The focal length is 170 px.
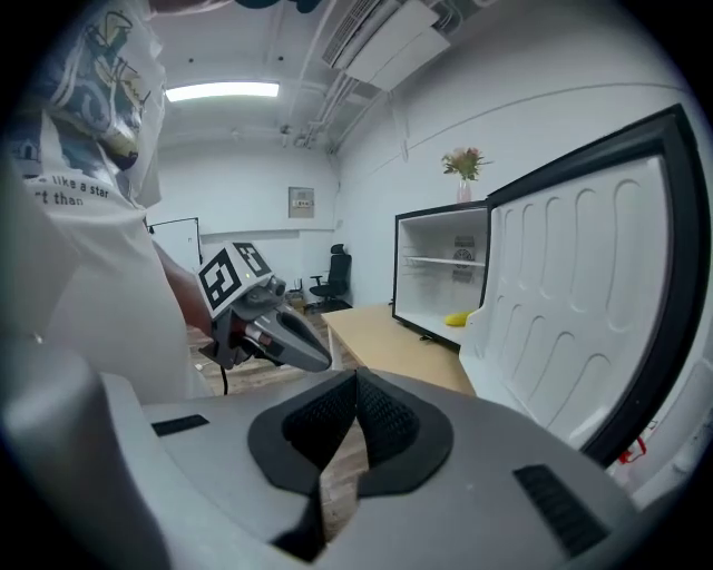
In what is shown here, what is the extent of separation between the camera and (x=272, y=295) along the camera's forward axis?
206 millimetres

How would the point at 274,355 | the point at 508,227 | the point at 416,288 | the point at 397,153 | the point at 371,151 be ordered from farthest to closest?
the point at 371,151
the point at 397,153
the point at 416,288
the point at 508,227
the point at 274,355

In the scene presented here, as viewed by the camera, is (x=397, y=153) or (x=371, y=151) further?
(x=371, y=151)

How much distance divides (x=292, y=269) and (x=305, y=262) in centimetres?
27.2

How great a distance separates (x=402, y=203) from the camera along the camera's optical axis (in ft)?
5.268

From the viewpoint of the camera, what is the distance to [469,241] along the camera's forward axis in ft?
1.946

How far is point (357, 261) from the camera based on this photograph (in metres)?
2.550

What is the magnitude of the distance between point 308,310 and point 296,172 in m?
2.427

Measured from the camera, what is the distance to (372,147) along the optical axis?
187.0cm

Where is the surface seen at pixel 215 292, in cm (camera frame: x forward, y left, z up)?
(15.0, 15.2, -0.7)

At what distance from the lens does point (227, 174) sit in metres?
1.993

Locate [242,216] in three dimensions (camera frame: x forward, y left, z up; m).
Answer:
(2.254, 1.813, 1.092)

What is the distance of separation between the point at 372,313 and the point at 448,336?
426 mm

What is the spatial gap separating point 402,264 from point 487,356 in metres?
0.470

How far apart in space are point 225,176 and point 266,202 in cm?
81.9

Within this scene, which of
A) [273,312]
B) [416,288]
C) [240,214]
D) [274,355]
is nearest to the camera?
[274,355]

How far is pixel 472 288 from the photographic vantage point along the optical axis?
608 millimetres

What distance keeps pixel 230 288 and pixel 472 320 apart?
459mm

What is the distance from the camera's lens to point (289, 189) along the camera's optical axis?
252.3 cm

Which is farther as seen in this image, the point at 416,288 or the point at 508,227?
the point at 416,288

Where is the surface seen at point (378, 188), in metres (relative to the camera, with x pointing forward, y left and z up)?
(1.905, -0.261, 1.197)

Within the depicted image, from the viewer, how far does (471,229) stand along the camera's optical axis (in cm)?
57.4

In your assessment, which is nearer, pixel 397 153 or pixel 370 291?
pixel 397 153
